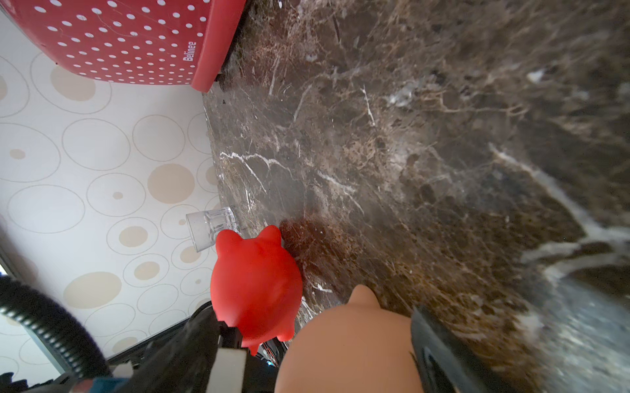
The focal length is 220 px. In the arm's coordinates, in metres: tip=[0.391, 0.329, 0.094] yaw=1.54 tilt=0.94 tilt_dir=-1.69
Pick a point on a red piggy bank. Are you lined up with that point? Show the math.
Red piggy bank: pixel (257, 279)
Spot straight below the gripper: (418, 251)
Error right in the picture ≈ -0.127 m
Error up in the picture ≈ -0.081 m
Picture right, in the arm's axes = (cos(yaw), sin(yaw)) = (cos(1.54), sin(1.54)) = (0.031, 1.000)
Picture up, in the arm's axes = (-sin(yaw), cos(yaw)) = (-1.000, 0.031)
Move = error right · picture right + error up · picture up = -0.127 · (0.031, 1.000) + (-0.081) · (-1.000, 0.031) = (0.077, -0.130) m
New position = tip + move = (0.391, 0.329) + (0.077, -0.130) = (0.468, 0.199) m
Length of the move = √(0.077² + (-0.130)²) = 0.151 m
Lined up (within 0.02 m)? 0.151 ≥ 0.02, so no
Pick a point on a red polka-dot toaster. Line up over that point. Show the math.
Red polka-dot toaster: pixel (130, 41)
Spot straight below the gripper: (418, 251)
Error right in the picture ≈ -0.278 m
Error up in the picture ≈ 0.134 m
Picture right, in the arm's axes = (cos(yaw), sin(yaw)) = (cos(1.54), sin(1.54)) = (0.031, 1.000)
Picture up, in the arm's axes = (-sin(yaw), cos(yaw)) = (-1.000, 0.031)
Move = error right · picture right + error up · picture up = -0.278 · (0.031, 1.000) + 0.134 · (-1.000, 0.031) = (-0.143, -0.274) m
New position = tip + move = (0.391, 0.329) + (-0.143, -0.274) = (0.248, 0.055) m
Length of the move = √((-0.143)² + (-0.274)²) = 0.309 m
Lined up already (within 0.02 m)? 0.309 ≥ 0.02, so no
